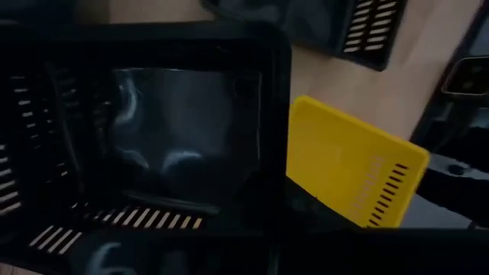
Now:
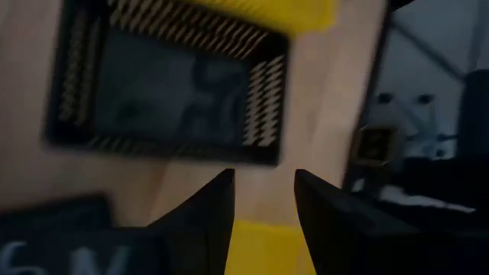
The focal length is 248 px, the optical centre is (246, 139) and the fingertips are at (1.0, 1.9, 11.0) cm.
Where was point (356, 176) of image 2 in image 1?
[440, 109]
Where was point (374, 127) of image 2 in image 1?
[478, 57]
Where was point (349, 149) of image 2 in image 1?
[438, 82]
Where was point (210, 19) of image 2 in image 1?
out of view
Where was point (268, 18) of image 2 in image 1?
out of view
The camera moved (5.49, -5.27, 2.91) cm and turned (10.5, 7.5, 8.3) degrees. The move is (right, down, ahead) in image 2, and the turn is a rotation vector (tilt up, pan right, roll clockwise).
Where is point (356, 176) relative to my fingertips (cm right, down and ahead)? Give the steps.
Same point in image 1: (440, 109)
Lens distortion: small
Corrected for the turn = (440, 109) rotated by (-10.5, -7.5, -8.3) degrees = (388, 132)
Shift in y = 132 - 176 = -44 px
Pixels from centre = 132 - 139 = -7 px
Depth = (focal length × move down - pixels from centre × move ahead) / shift = (248 × (-5.27) - (-7) × 2.91) / (-44) = (-1306.96 - (-20.37)) / (-44) = -1286.59 / (-44) = 29.2 cm
Right of the camera = (x - centre x) × depth / focal length = (356 - 246) × 29.2 / 248 = 13.0 cm
Down from the camera = (y - centre y) × depth / focal length = (176 - 139) × 29.2 / 248 = 4.4 cm
Offset = (right, down, depth) - fingertips = (13.0, 4.4, 29.2) - (1.0, 1.9, 11.0) = (12.0, 2.5, 18.2) cm
Between the fingers? no
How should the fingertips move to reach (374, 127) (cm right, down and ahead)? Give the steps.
Same point in image 1: (478, 57)
Lens distortion: small
Corrected for the turn = (478, 57) rotated by (-10.5, -7.5, -8.3) degrees = (406, 85)
Shift in y = 85 - 127 = -42 px
Pixels from centre = 85 - 139 = -54 px
Depth = (focal length × move down - pixels from centre × move ahead) / shift = (248 × (-5.27) - (-54) × 2.91) / (-42) = (-1306.96 - (-157.14)) / (-42) = -1149.82 / (-42) = 27.4 cm
Right of the camera ≈ 14.3 cm
Down from the camera ≈ -1.4 cm
Offset = (right, down, depth) - fingertips = (14.3, -1.4, 27.4) - (1.0, 1.9, 11.0) = (13.3, -3.3, 16.4) cm
Between the fingers? no
